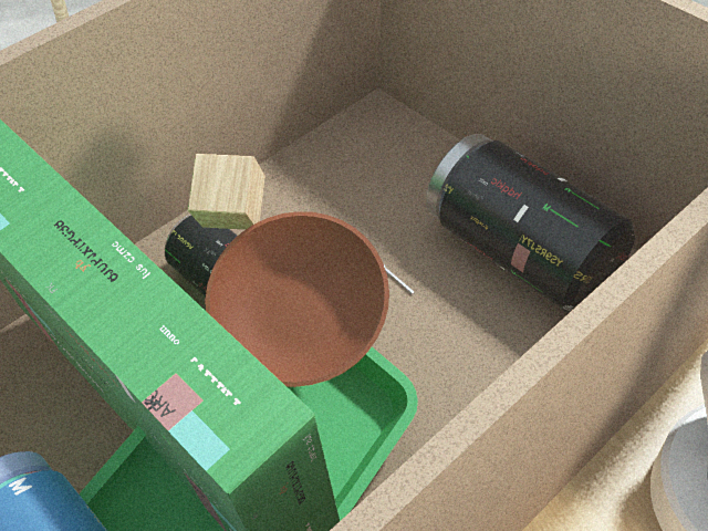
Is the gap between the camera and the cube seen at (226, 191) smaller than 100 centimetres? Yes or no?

Yes

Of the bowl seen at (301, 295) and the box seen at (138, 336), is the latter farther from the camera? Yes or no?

No

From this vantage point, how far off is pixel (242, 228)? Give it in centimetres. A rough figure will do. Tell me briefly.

The camera's distance to pixel (242, 228) comes out to 61 centimetres.

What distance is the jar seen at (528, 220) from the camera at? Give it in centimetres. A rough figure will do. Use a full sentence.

The distance from the camera to the jar seen at (528, 220) is 68 centimetres.

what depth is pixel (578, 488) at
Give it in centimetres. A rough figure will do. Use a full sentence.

From where the picture was taken, pixel (578, 488) is about 63 centimetres away.

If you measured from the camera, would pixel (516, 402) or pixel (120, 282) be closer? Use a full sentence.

Of pixel (516, 402) and pixel (120, 282), the camera is closer to pixel (516, 402).

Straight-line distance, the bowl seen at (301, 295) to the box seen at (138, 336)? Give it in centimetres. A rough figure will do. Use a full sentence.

Taking depth into account, the bowl seen at (301, 295) and the box seen at (138, 336) are 16 centimetres apart.

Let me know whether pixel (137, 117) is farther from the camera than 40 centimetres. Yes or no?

Yes

